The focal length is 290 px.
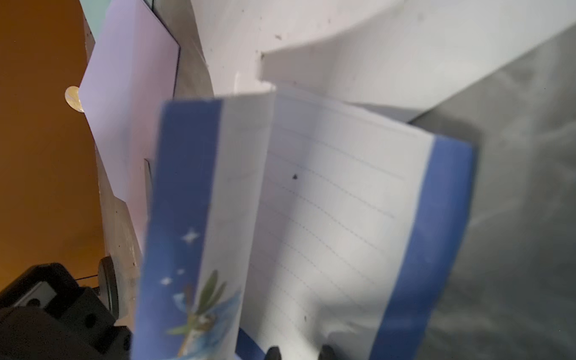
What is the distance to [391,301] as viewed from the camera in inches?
2.90

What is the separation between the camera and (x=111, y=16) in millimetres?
268

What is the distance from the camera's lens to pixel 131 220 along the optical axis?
363mm

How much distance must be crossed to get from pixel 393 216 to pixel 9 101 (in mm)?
772

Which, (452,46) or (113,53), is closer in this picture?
(452,46)

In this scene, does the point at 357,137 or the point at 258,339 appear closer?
the point at 357,137

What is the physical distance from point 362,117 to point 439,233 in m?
0.033

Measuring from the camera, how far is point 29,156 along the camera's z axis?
597mm

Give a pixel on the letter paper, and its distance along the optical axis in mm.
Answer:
[342,224], 86 mm

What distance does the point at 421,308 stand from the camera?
0.067m

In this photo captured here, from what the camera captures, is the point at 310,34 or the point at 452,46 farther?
the point at 310,34

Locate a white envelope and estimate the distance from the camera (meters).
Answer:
(386,17), 0.068 meters

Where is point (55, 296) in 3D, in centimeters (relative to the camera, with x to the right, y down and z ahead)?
(-11.9, 5.6, 14.9)

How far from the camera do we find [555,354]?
0.155ft

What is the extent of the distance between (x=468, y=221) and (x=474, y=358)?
28mm

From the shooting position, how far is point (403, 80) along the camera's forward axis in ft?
0.217

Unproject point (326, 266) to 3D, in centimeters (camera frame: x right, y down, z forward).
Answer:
(1.3, 2.7, 9.2)

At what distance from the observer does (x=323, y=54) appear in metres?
0.085

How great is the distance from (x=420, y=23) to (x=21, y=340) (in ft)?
0.528
